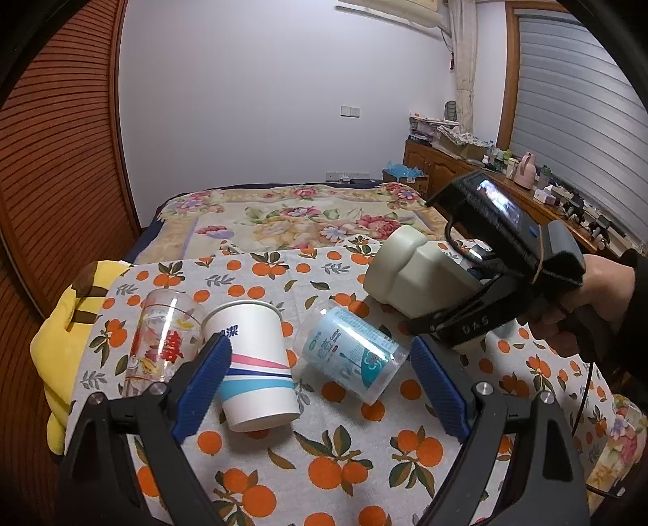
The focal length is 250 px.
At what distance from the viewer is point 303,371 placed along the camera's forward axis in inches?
8.16

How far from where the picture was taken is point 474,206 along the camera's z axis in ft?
0.457

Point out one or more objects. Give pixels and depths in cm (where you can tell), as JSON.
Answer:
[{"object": "bed", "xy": [292, 218], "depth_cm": 100.3}, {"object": "blue label", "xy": [352, 354], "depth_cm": 16.9}, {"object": "white paper cup", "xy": [253, 359], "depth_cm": 15.0}, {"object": "yellow plush", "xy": [60, 344]}, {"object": "orange-print tablecloth", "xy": [364, 457], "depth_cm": 14.6}]

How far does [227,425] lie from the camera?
6.18 inches

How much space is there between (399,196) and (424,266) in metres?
1.185

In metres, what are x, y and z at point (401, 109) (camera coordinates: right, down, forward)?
(0.720, -1.447, 1.837)

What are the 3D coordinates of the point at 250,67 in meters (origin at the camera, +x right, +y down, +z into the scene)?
(-0.540, -1.508, 1.351)

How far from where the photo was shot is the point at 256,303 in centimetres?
18.1

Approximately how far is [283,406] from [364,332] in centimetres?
8.0

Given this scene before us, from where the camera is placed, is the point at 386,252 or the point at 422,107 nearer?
the point at 386,252

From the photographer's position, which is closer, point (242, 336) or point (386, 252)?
point (242, 336)

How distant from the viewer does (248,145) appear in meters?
1.754

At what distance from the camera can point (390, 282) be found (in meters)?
0.233

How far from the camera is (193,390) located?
74mm

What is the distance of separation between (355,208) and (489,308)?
105.7 cm

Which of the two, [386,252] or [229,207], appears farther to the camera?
[229,207]

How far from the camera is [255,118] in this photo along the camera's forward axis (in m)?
1.634

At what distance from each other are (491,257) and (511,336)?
122 millimetres
